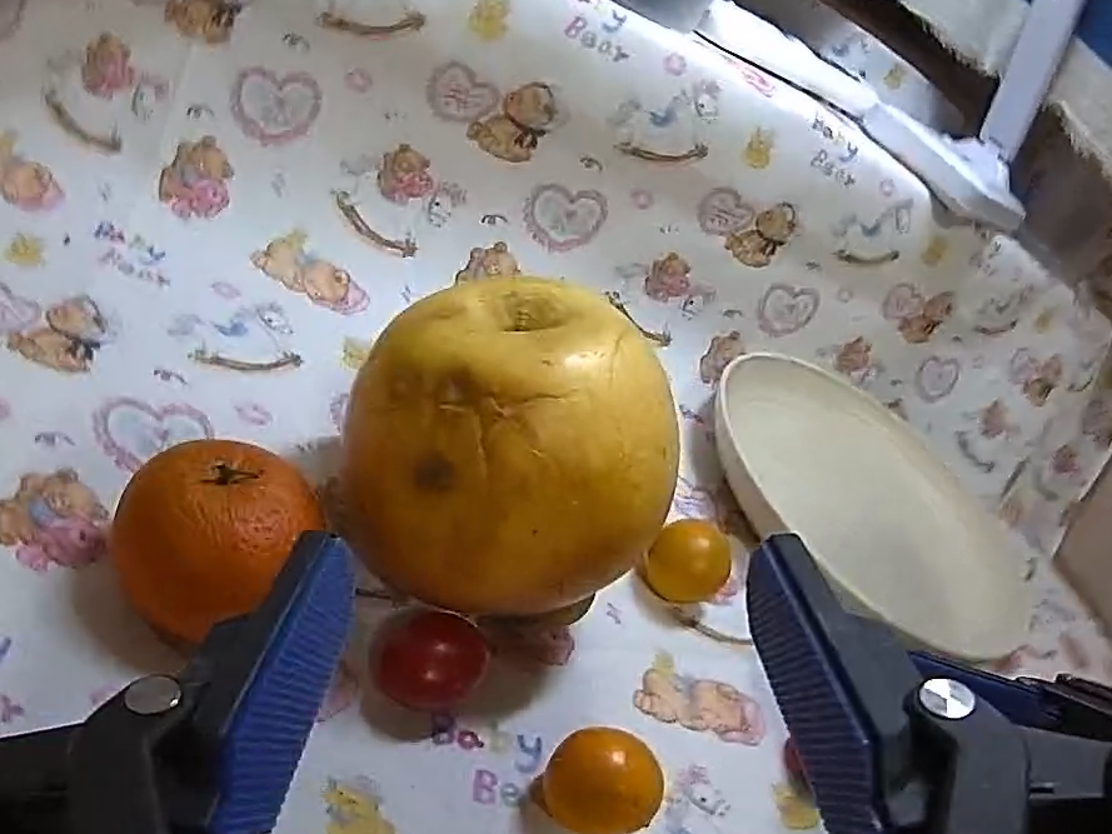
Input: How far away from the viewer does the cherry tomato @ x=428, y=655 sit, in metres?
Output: 0.166 metres
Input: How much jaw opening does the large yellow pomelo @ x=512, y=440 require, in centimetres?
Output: 8.0 centimetres
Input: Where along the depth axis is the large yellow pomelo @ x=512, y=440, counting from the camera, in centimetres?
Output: 15.9 centimetres
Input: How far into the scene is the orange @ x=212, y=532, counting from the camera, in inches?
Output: 5.6 inches
